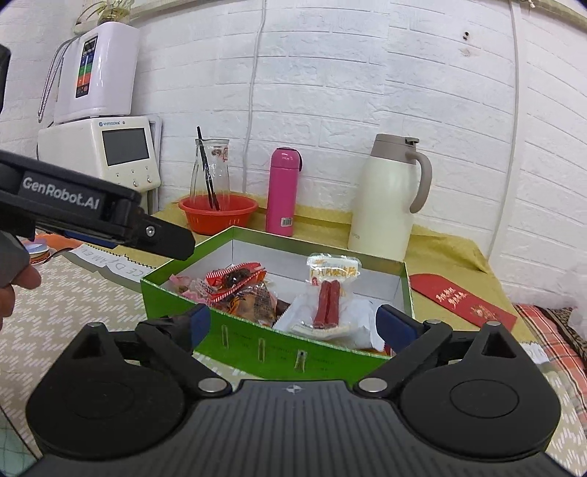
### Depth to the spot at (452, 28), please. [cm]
approximately 43.0 cm

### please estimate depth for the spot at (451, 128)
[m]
approximately 0.520 m

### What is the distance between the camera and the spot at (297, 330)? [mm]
approximately 228 mm

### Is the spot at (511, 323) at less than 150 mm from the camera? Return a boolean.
false

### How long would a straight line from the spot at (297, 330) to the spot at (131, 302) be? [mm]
approximately 240 mm

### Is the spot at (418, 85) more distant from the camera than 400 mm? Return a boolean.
true

